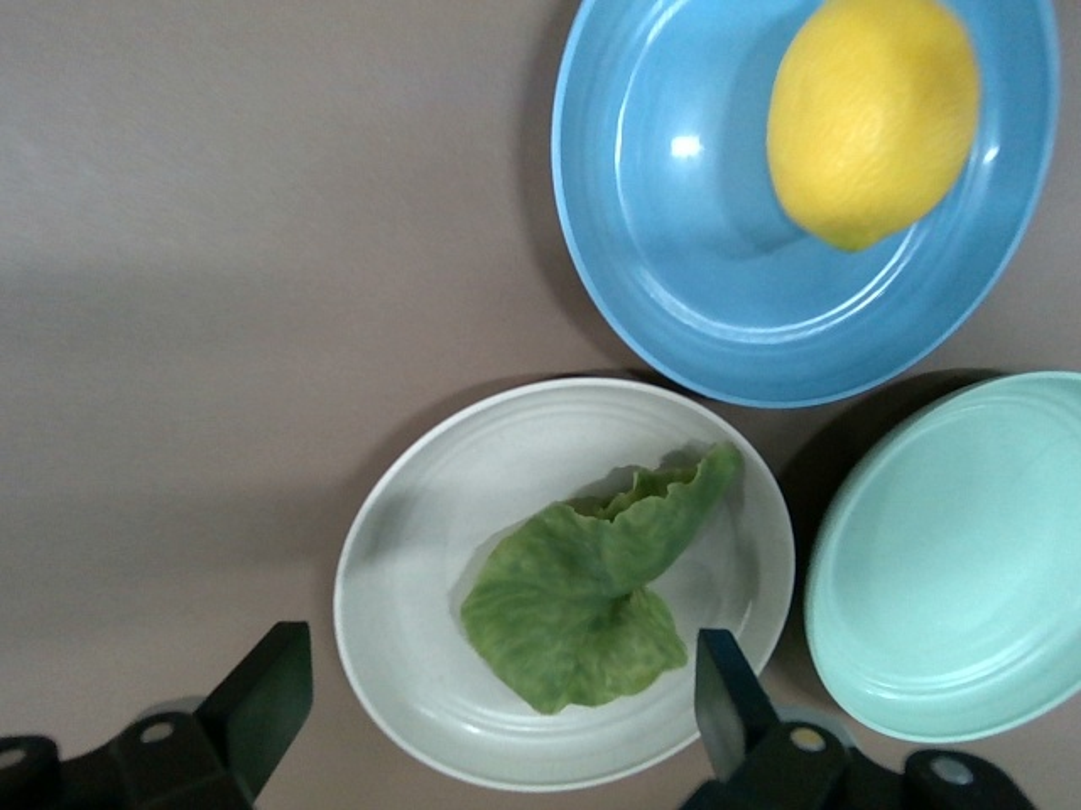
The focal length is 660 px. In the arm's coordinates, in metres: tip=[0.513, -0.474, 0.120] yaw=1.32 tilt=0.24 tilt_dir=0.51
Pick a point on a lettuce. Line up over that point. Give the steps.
Lettuce: pixel (564, 620)
Where the gripper would land: (473, 489)
Offset right in the image ≈ 0.038 m
Offset up in the image ≈ -0.063 m
Image right, in the arm's axes = (cos(yaw), sin(yaw)) = (cos(1.32), sin(1.32)) = (0.248, 0.969)
Image up, in the arm's axes = (-sin(yaw), cos(yaw)) = (-0.969, 0.248)
Move = offset right × image right + offset up × image up = 0.038 × (0.248, 0.969) + (-0.063) × (-0.969, 0.248) = (0.070, 0.021) m
Target = tip + move = (0.513, -0.474) + (0.070, 0.021) = (0.583, -0.453) m
Distance to move = √(0.070² + 0.021²) = 0.073 m
Lined up before moving (within 0.02 m)? 0.073 ≥ 0.02, so no
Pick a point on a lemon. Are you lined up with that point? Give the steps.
Lemon: pixel (875, 88)
Where the gripper would land: (473, 489)
Offset right in the image ≈ 0.128 m
Offset up in the image ≈ 0.144 m
Image right, in the arm's axes = (cos(yaw), sin(yaw)) = (cos(1.32), sin(1.32)) = (0.248, 0.969)
Image up, in the arm's axes = (-sin(yaw), cos(yaw)) = (-0.969, 0.248)
Move = offset right × image right + offset up × image up = 0.128 × (0.248, 0.969) + 0.144 × (-0.969, 0.248) = (-0.108, 0.160) m
Target = tip + move = (0.513, -0.474) + (-0.108, 0.160) = (0.405, -0.314) m
Distance to move = √((-0.108)² + 0.160²) = 0.193 m
Lined up (within 0.02 m)? 0.193 ≥ 0.02, so no
